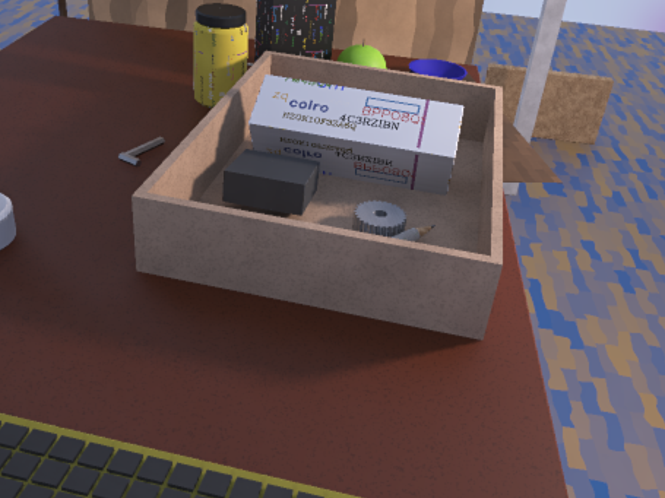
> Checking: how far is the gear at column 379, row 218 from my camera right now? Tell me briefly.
Roughly 69.7 cm.
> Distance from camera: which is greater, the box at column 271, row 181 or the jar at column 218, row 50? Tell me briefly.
That's the jar.
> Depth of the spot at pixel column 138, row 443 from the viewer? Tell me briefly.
It's about 47.3 cm away.
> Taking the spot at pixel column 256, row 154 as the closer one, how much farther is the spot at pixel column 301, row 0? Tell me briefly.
About 19.7 cm.
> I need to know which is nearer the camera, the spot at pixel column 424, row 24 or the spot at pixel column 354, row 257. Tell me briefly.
I'd say the spot at pixel column 354, row 257.
